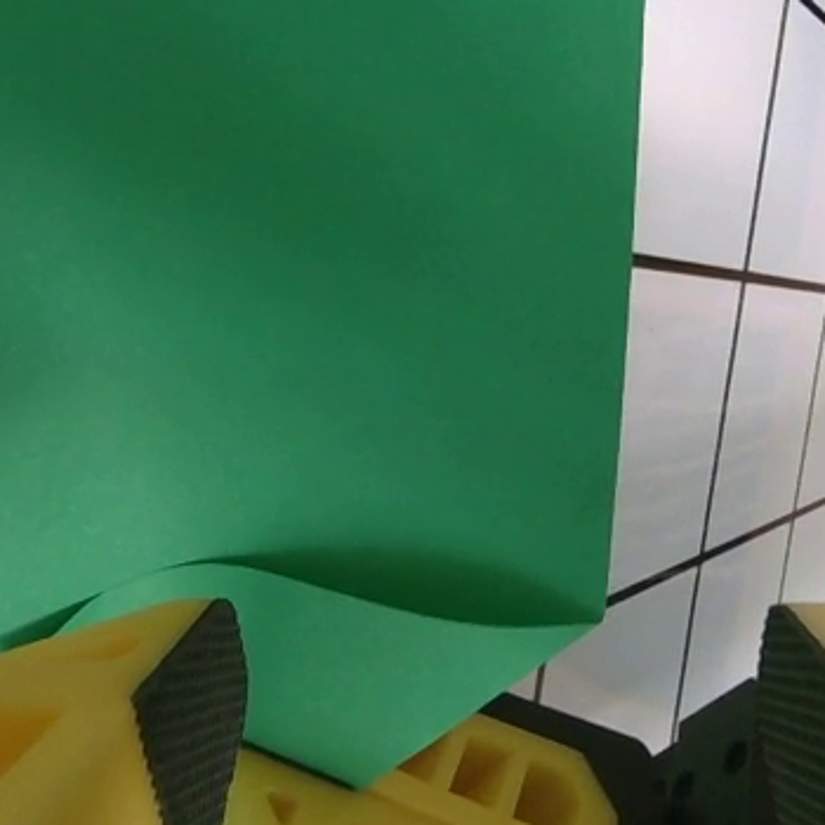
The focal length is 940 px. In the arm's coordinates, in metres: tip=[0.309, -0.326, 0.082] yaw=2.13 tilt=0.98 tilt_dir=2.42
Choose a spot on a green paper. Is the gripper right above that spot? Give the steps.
Green paper: pixel (102, 222)
Going straight down, the gripper lands at: (156, 503)
Error right in the picture ≈ -0.002 m
Error up in the picture ≈ 0.039 m
Picture right, in the arm's axes = (cos(yaw), sin(yaw)) = (cos(2.13), sin(2.13)) = (-0.531, 0.848)
Picture up, in the arm's axes = (-sin(yaw), cos(yaw)) = (-0.848, -0.531)
Move = error right * picture right + error up * picture up = -0.002 * (-0.531, 0.848) + 0.039 * (-0.848, -0.531) = (-0.032, -0.022) m
New position = tip + move = (0.309, -0.326) + (-0.032, -0.022) = (0.277, -0.348) m
Distance to move = sqrt((-0.032)^2 + (-0.022)^2) = 0.039 m
Lined up (within 0.02 m)? 0.039 >= 0.02, so no
